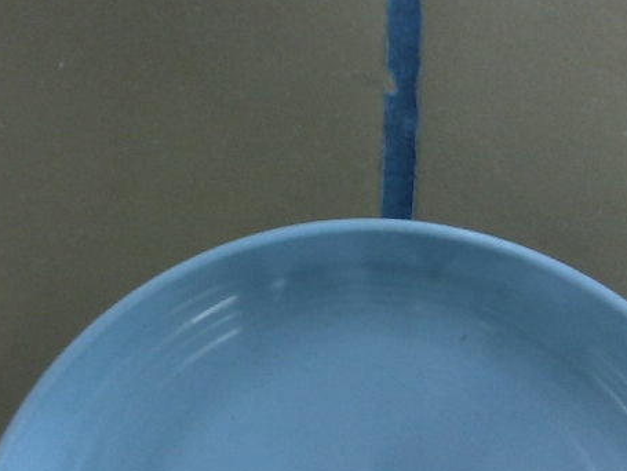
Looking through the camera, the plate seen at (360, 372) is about 17 cm away.
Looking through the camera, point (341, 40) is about 18 cm away.
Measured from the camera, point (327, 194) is 18 cm away.
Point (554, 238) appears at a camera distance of 17 cm.
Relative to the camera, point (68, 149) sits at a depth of 18 cm.
